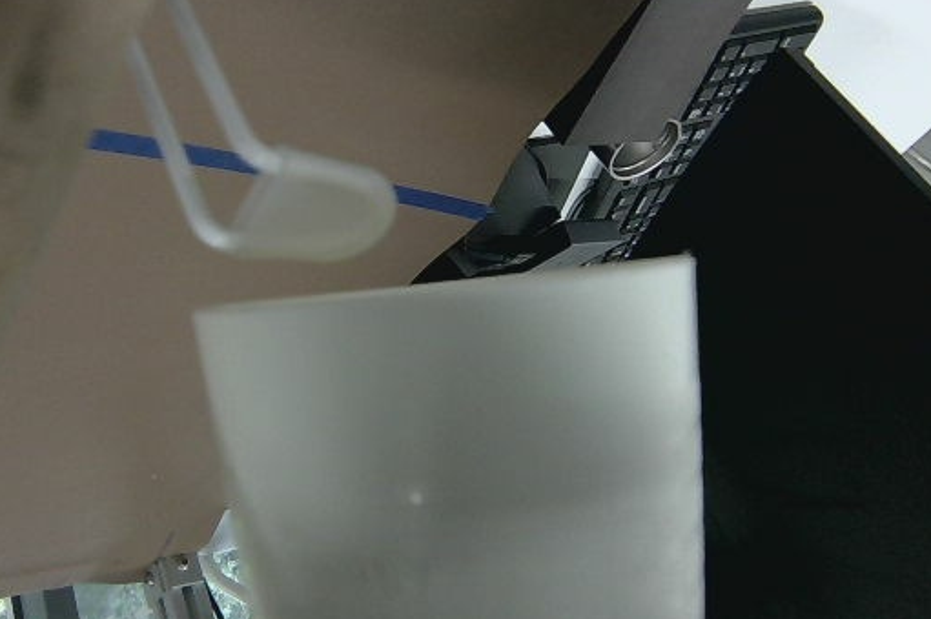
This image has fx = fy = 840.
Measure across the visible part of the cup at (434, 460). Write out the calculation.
Real size ~ 7.7 cm
Edge pixels: (227, 470), (700, 449)
Size in the image = sqrt((700 - 227)**2 + (470 - 449)**2) = 473 px
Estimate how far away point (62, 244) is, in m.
0.338
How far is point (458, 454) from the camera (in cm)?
11.2
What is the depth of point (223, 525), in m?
0.608
